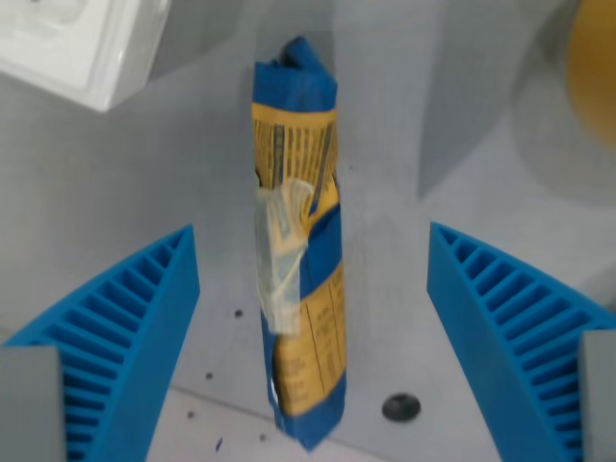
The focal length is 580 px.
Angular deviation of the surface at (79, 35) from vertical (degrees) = 77 deg
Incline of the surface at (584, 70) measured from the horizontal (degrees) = 87 deg
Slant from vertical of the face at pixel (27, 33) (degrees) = 42 deg
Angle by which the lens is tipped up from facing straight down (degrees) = 26 deg
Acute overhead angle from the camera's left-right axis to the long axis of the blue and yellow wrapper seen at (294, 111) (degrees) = 88 deg
